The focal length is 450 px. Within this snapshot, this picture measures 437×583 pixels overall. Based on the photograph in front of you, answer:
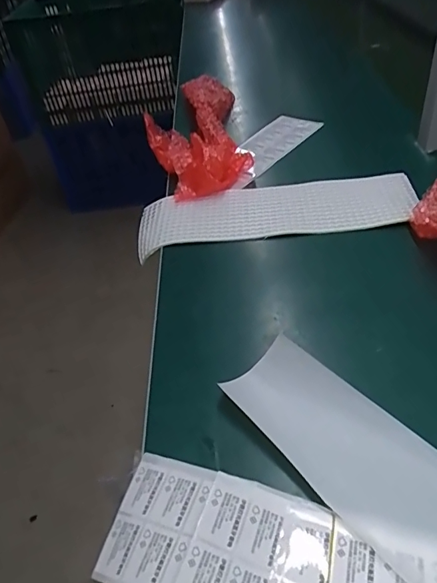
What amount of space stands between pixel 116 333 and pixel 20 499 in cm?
63.1

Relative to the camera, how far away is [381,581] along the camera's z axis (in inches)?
11.66

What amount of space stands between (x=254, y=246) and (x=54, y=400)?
122.7cm

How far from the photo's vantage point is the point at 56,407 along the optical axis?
155.4 cm

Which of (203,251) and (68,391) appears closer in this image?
(203,251)

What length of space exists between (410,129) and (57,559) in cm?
110.6

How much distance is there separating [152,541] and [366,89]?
0.716 metres

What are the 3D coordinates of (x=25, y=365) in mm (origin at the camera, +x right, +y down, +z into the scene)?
(-641, 247, 1511)

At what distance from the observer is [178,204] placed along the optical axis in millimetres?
670

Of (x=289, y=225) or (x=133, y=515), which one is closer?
(x=133, y=515)

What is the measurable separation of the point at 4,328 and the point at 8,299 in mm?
167

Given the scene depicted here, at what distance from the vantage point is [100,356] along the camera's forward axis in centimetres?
159.2

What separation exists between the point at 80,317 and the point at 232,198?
116.3 cm

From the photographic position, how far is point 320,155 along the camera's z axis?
0.761 meters

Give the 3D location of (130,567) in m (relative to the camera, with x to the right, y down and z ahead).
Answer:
(-0.062, 0.195, 0.320)

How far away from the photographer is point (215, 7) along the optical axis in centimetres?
175.0

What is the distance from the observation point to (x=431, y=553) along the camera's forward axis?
0.998 feet

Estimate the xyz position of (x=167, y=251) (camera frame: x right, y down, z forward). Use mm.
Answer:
(-67, -52, 596)

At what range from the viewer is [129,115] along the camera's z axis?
181.4 centimetres

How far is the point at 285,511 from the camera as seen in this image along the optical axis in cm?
33.3

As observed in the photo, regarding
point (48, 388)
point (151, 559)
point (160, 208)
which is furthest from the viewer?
point (48, 388)

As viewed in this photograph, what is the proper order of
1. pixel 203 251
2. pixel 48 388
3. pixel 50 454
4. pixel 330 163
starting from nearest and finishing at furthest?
1. pixel 203 251
2. pixel 330 163
3. pixel 50 454
4. pixel 48 388

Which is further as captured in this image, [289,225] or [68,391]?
[68,391]
